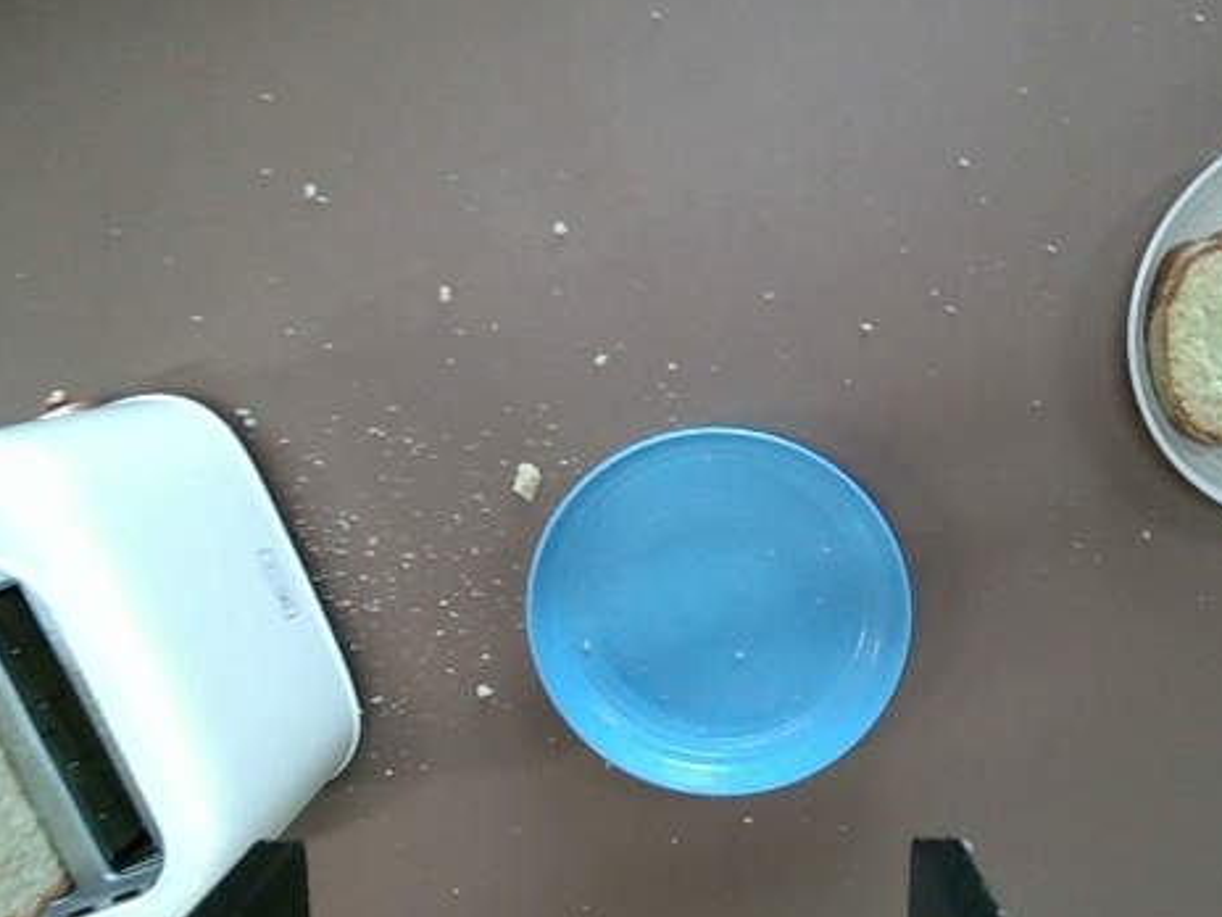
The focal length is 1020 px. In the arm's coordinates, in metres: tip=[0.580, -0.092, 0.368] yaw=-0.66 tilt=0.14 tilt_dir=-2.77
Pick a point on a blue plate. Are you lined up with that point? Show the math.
Blue plate: pixel (717, 583)
Where the gripper would land: (710, 447)
Offset right in the image ≈ 0.003 m
Offset up in the image ≈ -0.074 m
Image right, in the arm's axes = (cos(yaw), sin(yaw)) = (cos(-0.66), sin(-0.66)) = (0.790, -0.613)
Image up, in the arm's axes = (-sin(yaw), cos(yaw)) = (0.613, 0.790)
Move = offset right * image right + offset up * image up = 0.003 * (0.790, -0.613) + (-0.074) * (0.613, 0.790) = (-0.043, -0.060) m
New position = tip + move = (0.580, -0.092) + (-0.043, -0.060) = (0.537, -0.152) m
Length of the move = sqrt((-0.043)^2 + (-0.060)^2) = 0.074 m
Lined up (within 0.02 m)? 0.074 >= 0.02, so no
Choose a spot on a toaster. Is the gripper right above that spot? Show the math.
Toaster: pixel (98, 557)
Where the gripper would land: (710, 447)
Offset right in the image ≈ -0.239 m
Offset up in the image ≈ -0.017 m
Image right, in the arm's axes = (cos(yaw), sin(yaw)) = (cos(-0.66), sin(-0.66)) = (0.790, -0.613)
Image up, in the arm's axes = (-sin(yaw), cos(yaw)) = (0.613, 0.790)
Move = offset right * image right + offset up * image up = -0.239 * (0.790, -0.613) + (-0.017) * (0.613, 0.790) = (-0.199, 0.133) m
New position = tip + move = (0.580, -0.092) + (-0.199, 0.133) = (0.381, 0.041) m
Length of the move = sqrt((-0.199)^2 + 0.133^2) = 0.239 m
Lined up (within 0.02 m)? 0.239 >= 0.02, so no
